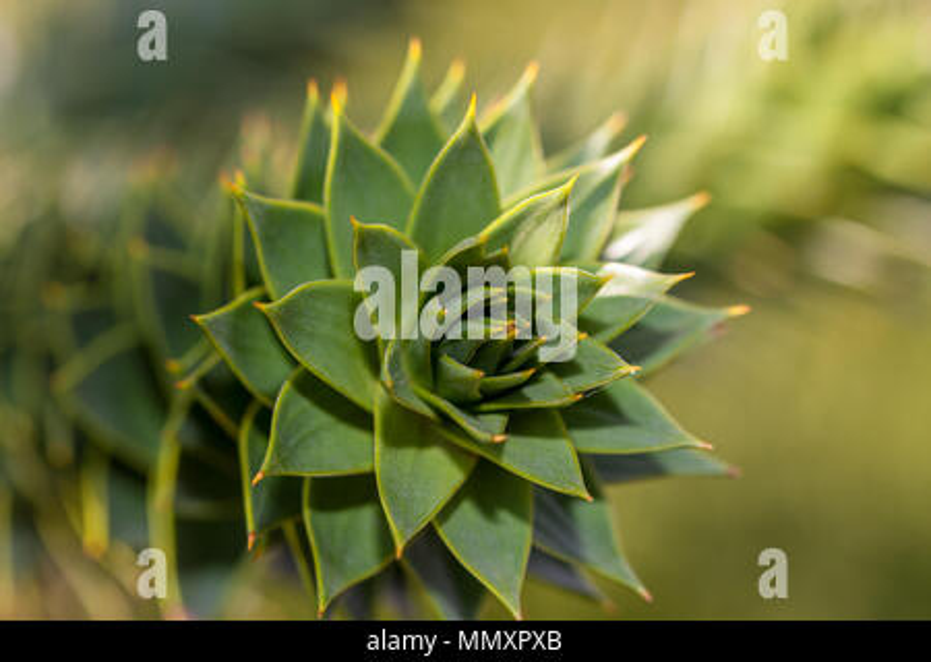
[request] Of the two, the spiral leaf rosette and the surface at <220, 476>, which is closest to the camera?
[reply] spiral leaf rosette
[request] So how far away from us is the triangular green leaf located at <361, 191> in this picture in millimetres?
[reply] 247
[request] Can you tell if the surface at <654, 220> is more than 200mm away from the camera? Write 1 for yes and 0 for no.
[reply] 1
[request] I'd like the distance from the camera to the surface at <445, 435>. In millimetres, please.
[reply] 234
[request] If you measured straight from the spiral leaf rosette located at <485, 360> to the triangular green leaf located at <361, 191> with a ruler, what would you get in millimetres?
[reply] 47
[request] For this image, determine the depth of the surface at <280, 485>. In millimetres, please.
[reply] 244
